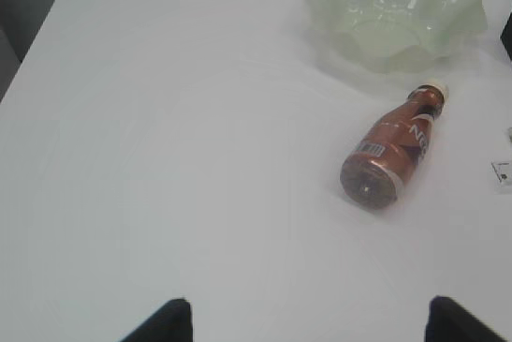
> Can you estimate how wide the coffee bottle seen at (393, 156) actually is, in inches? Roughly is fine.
Approx. 2 inches
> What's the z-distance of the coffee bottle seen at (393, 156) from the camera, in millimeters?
Approx. 390 millimeters
